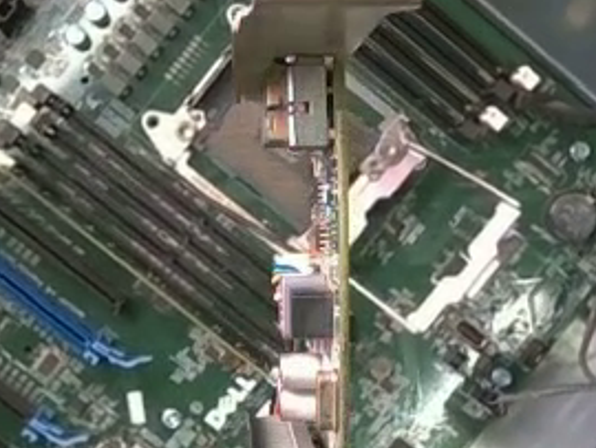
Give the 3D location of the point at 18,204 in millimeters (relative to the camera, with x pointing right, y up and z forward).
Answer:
(-115, 8, 353)

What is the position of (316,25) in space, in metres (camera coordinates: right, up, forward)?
(0.003, 0.030, 0.133)

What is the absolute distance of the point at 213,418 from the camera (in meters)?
0.362

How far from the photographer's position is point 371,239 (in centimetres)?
36.8

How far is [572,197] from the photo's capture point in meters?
0.369

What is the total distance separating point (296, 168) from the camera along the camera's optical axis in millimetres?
361

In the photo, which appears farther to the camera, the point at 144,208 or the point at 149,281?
the point at 144,208

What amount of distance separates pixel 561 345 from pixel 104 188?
20.5 cm

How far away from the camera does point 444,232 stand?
1.217 feet

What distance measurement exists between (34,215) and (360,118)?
0.141 metres

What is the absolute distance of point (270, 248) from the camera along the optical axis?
362 mm

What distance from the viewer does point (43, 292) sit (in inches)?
13.92

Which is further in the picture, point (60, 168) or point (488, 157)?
point (488, 157)

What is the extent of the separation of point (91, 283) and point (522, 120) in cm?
19.2

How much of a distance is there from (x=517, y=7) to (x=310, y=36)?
0.759 feet

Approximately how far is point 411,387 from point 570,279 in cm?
8.2

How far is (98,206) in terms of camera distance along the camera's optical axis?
353 mm

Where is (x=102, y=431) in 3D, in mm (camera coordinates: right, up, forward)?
(-82, -87, 358)

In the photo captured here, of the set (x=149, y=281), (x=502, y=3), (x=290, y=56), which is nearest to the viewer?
(x=290, y=56)

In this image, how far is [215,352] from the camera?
0.362m

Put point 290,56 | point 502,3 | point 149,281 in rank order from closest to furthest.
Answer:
point 290,56 → point 149,281 → point 502,3

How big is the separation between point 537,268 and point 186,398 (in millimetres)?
158
